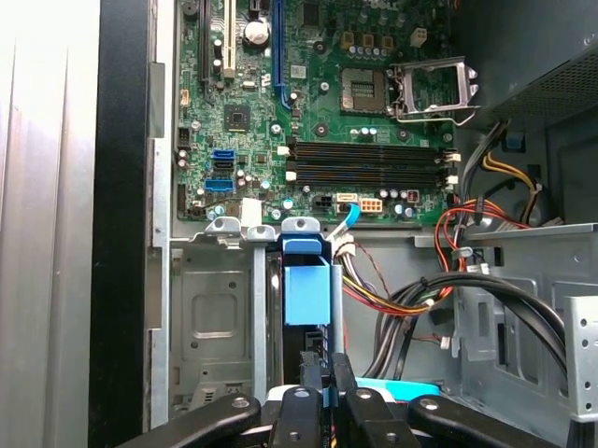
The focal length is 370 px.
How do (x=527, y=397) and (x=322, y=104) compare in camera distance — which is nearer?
(x=527, y=397)

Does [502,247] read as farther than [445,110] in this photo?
No

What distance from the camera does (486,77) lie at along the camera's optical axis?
31.0cm

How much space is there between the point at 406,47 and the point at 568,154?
0.183m

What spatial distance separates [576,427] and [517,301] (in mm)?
74

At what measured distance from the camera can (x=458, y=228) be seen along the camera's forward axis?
32.2 cm

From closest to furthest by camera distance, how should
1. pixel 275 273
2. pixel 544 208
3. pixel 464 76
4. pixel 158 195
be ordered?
pixel 158 195 < pixel 275 273 < pixel 464 76 < pixel 544 208

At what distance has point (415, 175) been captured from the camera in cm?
32.7

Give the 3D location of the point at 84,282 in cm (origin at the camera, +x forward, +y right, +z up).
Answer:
(29.9, -17.5, -4.4)

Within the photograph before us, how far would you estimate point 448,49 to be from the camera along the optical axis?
34.5cm

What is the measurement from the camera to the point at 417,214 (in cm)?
33.2

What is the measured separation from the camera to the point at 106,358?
135 millimetres

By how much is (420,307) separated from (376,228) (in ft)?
0.279

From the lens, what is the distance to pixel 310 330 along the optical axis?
17.1 cm

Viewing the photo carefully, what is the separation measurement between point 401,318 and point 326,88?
20.4 cm

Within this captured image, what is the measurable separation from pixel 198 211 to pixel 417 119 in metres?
0.210

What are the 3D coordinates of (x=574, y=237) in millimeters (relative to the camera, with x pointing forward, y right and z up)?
(219, 165, -5)

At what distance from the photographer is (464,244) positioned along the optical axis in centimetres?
32.4

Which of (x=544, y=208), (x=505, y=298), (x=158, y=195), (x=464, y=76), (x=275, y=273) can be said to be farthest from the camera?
(x=544, y=208)

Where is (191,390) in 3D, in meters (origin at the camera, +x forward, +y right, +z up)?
(0.299, -0.088, -0.132)

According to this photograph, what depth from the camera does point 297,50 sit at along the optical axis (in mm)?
325

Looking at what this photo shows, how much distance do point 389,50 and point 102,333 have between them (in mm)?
326

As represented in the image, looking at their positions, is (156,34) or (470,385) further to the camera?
(470,385)
